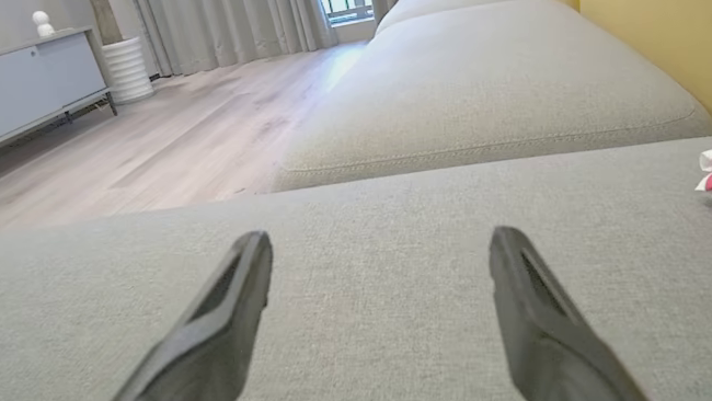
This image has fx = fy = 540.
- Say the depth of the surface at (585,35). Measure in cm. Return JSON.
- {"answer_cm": 96}
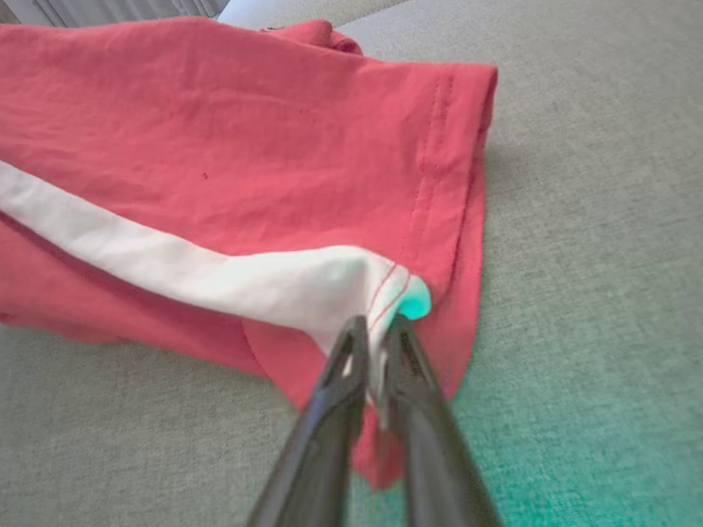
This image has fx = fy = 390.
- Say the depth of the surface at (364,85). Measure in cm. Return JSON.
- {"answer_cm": 16}
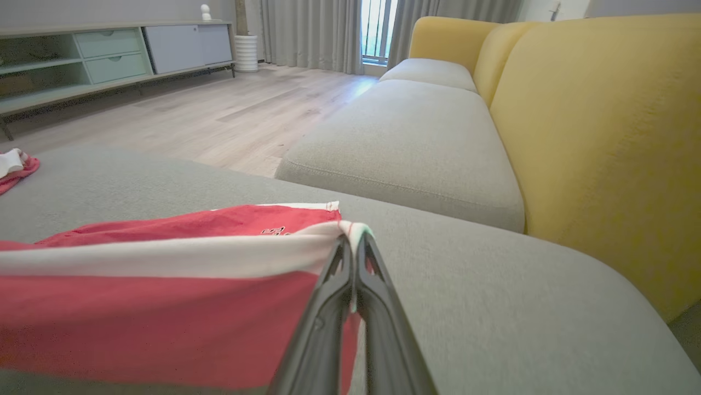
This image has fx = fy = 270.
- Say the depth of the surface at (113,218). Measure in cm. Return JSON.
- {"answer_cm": 33}
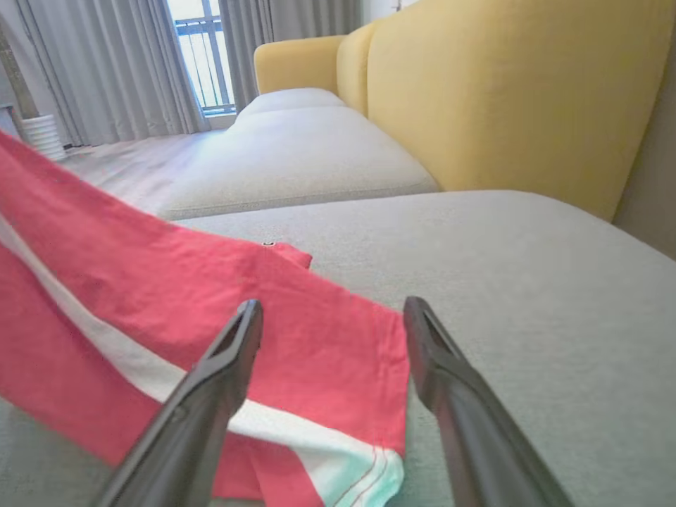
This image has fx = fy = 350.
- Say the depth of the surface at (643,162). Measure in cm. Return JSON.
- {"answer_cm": 62}
